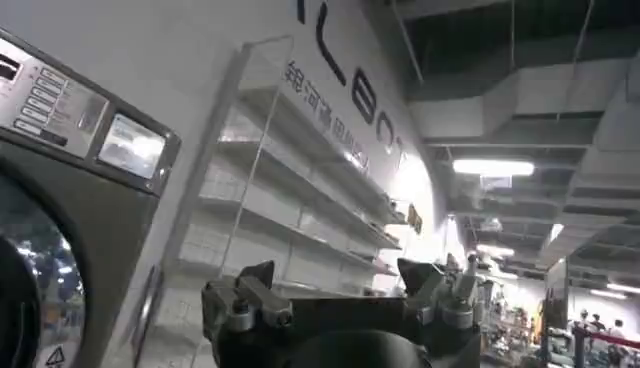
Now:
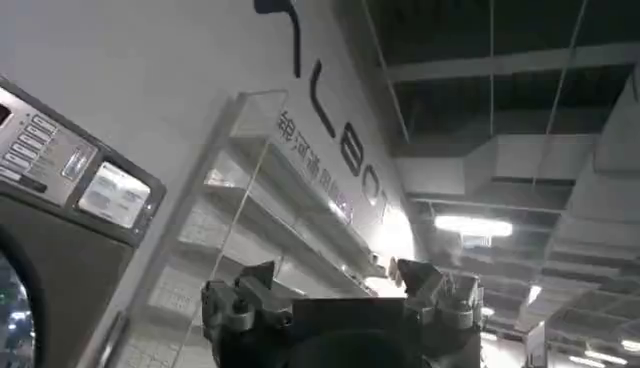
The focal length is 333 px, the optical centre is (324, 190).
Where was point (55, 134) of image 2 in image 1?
[66, 87]
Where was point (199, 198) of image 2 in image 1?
[215, 154]
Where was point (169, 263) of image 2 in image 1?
[193, 219]
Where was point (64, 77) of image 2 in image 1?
[66, 39]
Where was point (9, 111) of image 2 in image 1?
[18, 65]
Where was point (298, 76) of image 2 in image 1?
[303, 22]
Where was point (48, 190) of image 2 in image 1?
[68, 143]
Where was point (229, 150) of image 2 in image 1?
[239, 104]
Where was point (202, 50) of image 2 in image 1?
[200, 0]
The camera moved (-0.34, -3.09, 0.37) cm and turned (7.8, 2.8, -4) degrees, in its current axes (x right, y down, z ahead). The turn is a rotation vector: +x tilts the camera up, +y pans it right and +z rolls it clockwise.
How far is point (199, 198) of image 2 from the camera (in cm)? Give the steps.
Match in image 1: (215, 154)
Lens distortion: small
With the camera's turn undone = (215, 154) rotated by (-7.8, -2.8, 4) degrees = (199, 191)
Shift in y = 191 - 198 = -7 px, too small to triangulate
Estimated depth ~ 166.0 cm
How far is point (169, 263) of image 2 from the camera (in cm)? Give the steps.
Match in image 1: (193, 219)
Lens distortion: small
With the camera's turn undone = (193, 219) rotated by (-7.8, -2.8, 4) degrees = (168, 256)
Shift in y = 256 - 263 = -7 px, too small to triangulate
Estimated depth ~ 152.1 cm
